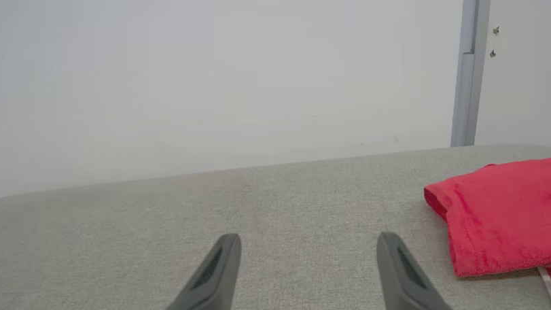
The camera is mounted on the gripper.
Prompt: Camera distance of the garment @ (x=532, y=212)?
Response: 23.0 cm or so.

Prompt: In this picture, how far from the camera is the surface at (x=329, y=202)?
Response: It's 34.9 cm away.

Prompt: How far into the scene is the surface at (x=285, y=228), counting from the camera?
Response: Approximately 31.9 cm.

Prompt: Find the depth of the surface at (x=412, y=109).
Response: Approximately 61.0 cm.

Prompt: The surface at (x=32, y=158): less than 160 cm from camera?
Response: Yes.

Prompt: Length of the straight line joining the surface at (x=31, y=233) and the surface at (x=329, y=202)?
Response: About 35.7 cm apart.

